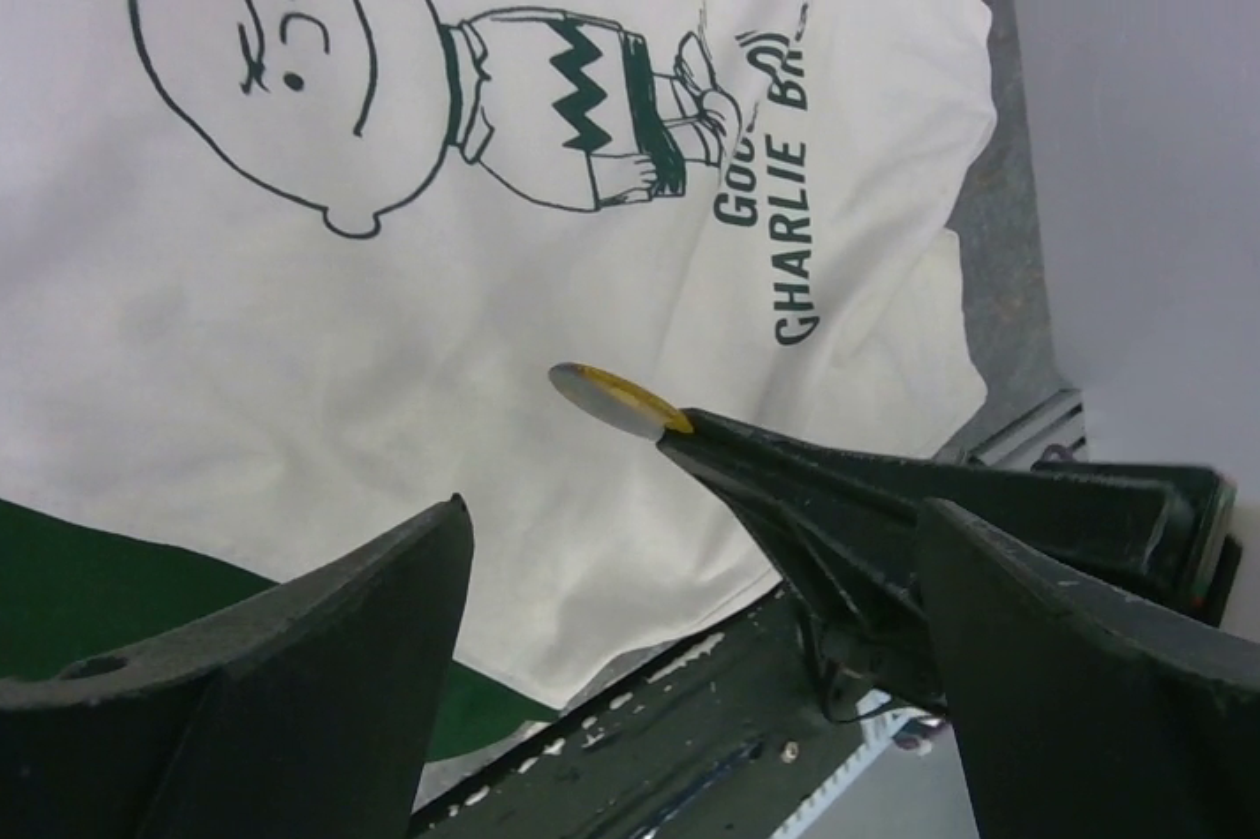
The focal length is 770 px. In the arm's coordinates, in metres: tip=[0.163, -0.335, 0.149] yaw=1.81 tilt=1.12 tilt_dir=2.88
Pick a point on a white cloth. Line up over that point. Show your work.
White cloth: pixel (271, 299)
Going straight down, the gripper lands at: (406, 494)
Error right in the image ~ -0.040 m
Error up in the image ~ 0.057 m
Image right, in the arm's axes = (cos(yaw), sin(yaw)) = (cos(1.81), sin(1.81)) = (-0.237, 0.972)
Image up, in the arm's axes = (-sin(yaw), cos(yaw)) = (-0.972, -0.237)
Move = error right * image right + error up * image up = -0.040 * (-0.237, 0.972) + 0.057 * (-0.972, -0.237) = (-0.046, -0.052) m
New position = tip + move = (0.163, -0.335) + (-0.046, -0.052) = (0.117, -0.387) m
Distance to move = sqrt((-0.046)**2 + (-0.052)**2) = 0.069 m
Lined up already (within 0.02 m)? 0.069 >= 0.02, so no
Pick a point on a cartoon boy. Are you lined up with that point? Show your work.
Cartoon boy: pixel (329, 89)
Going straight down, the gripper lands at: (406, 494)
Error right in the image ~ -0.024 m
Error up in the image ~ 0.123 m
Image right, in the arm's axes = (cos(yaw), sin(yaw)) = (cos(1.81), sin(1.81)) = (-0.237, 0.972)
Image up, in the arm's axes = (-sin(yaw), cos(yaw)) = (-0.972, -0.237)
Move = error right * image right + error up * image up = -0.024 * (-0.237, 0.972) + 0.123 * (-0.972, -0.237) = (-0.114, -0.052) m
New position = tip + move = (0.163, -0.335) + (-0.114, -0.052) = (0.049, -0.387) m
Distance to move = sqrt((-0.114)**2 + (-0.052)**2) = 0.125 m
Lined up (within 0.02 m)? 0.125 >= 0.02, so no
